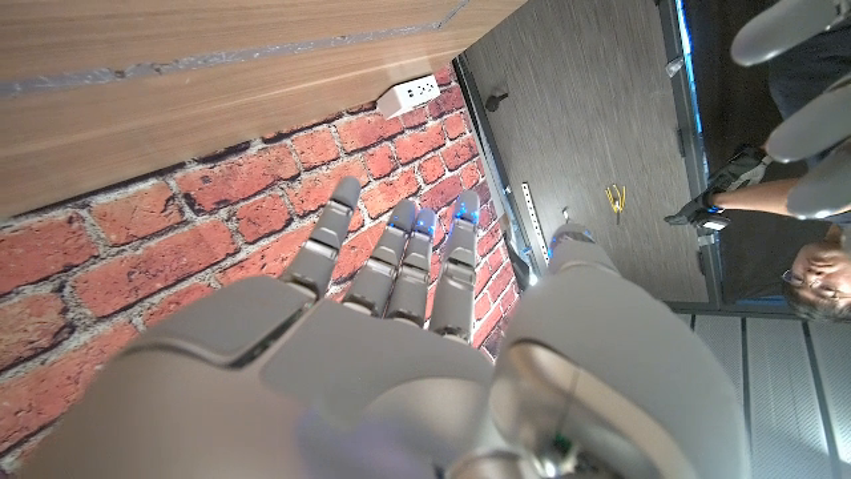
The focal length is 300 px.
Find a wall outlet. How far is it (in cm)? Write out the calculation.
Pixel: (412, 93)
Edge pixels: (376, 109), (436, 83)
Size in the image = sqrt((436 - 376)^2 + (109 - 83)^2) = 65 px
Physical size: about 15.3 cm
Depth = focal length * physical size / size in the image = 300 * 15.3 / 65 = 70.6 cm
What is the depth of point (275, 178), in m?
0.529
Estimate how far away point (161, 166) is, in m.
0.416
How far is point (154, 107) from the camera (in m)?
0.272
